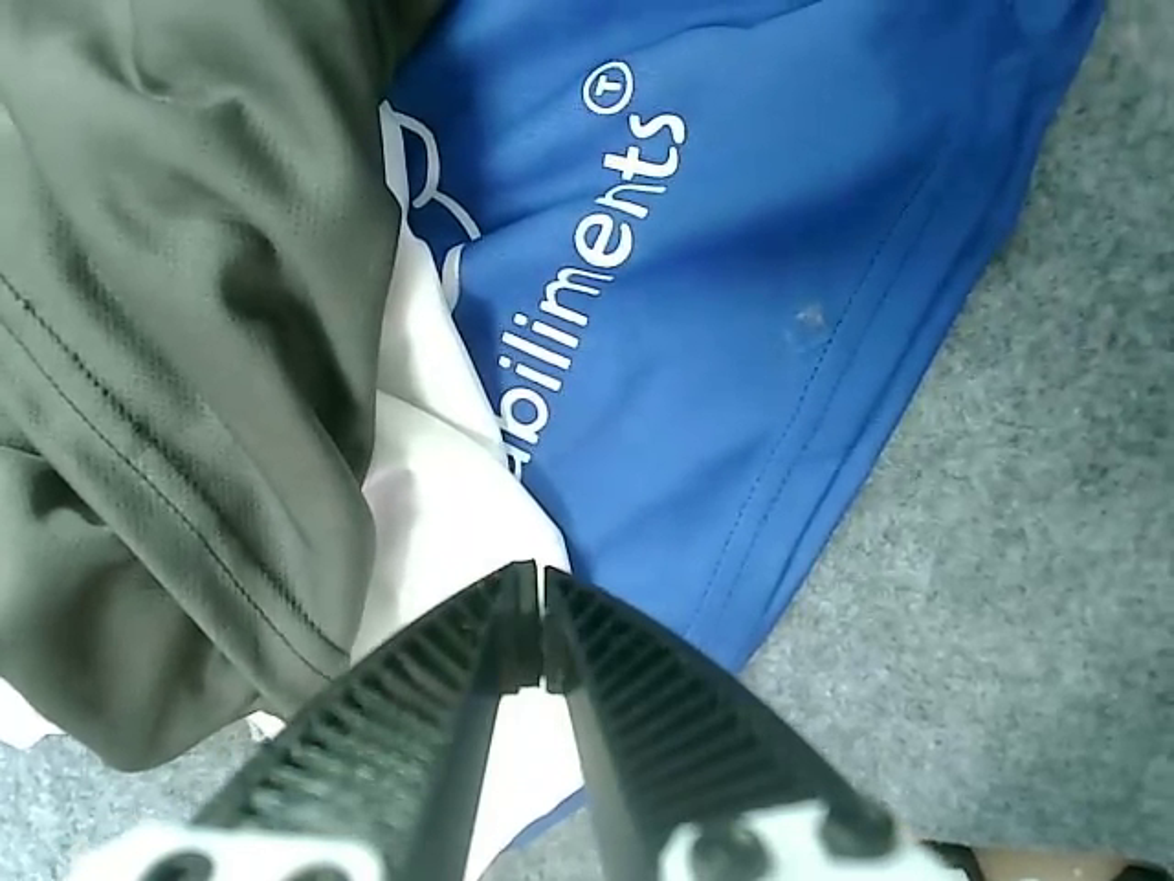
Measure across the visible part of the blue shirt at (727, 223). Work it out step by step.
Real span ≈ 14.1 cm
Endpoints: (424, 46), (936, 346)
Span in pixels = √((936 − 424)² + (346 − 46)²) = 593 px
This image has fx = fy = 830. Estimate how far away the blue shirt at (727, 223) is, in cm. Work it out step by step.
Distance = focal length × real span / span in pixels = 830 × 14.1 / 593 = 19.7 cm
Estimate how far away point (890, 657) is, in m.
0.219
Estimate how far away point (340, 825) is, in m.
0.079
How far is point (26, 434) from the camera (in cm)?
17.2
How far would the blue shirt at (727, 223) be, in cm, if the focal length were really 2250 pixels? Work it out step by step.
Distance = focal length × real span / span in pixels = 2250 × 14.1 / 593 = 53.5 cm
